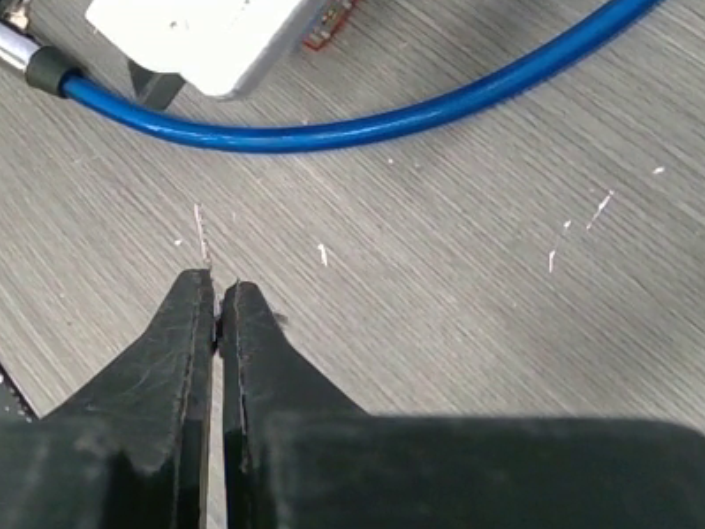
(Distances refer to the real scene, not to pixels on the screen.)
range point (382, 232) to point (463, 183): 4 cm.
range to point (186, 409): 8 cm.
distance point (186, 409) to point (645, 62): 27 cm.
